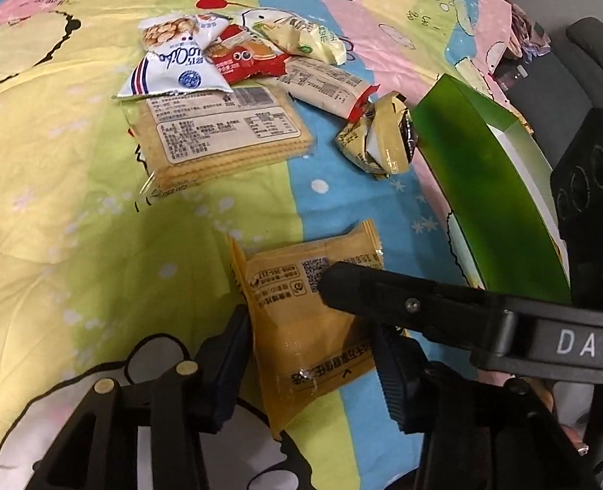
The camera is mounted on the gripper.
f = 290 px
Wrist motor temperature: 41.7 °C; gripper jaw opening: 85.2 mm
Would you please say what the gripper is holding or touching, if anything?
The gripper's jaws are on either side of a yellowish-brown packet and appear to be touching it.
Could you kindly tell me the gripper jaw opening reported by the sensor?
The reported gripper jaw opening is 85.2 mm.
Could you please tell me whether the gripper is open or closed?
It is open.
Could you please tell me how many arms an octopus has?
Eight arms.
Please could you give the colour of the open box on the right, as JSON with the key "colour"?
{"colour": "green"}
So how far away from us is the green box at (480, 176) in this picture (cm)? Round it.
20 centimeters
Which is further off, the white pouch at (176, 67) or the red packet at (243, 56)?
the red packet
